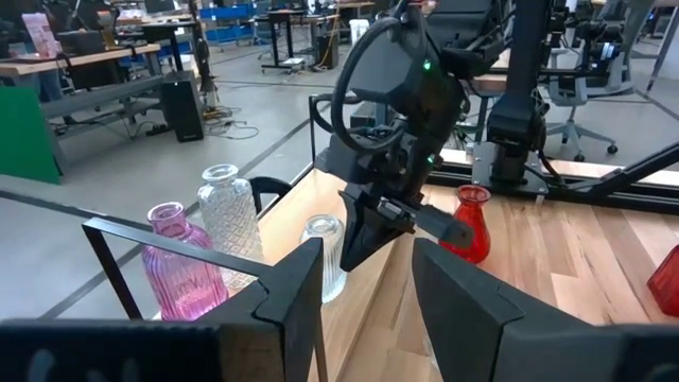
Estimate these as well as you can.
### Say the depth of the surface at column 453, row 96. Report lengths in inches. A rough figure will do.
12 in

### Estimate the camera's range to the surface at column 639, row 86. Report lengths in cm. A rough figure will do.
431 cm

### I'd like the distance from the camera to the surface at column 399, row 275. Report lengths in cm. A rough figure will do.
46 cm

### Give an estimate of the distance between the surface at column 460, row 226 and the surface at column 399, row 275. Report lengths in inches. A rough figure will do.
8 in

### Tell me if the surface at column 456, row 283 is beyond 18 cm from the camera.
Nope

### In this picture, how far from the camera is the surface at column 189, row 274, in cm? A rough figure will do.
30 cm

